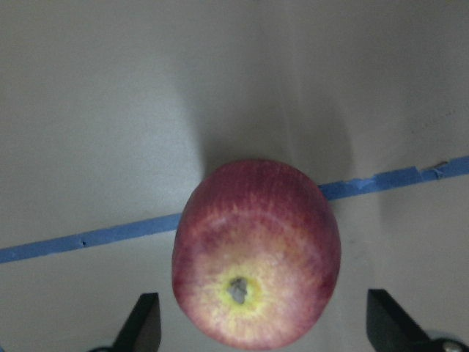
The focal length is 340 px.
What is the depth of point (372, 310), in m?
0.14
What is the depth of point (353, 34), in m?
0.15
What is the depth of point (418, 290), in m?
0.20
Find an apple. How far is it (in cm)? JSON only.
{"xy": [256, 252], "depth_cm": 12.3}
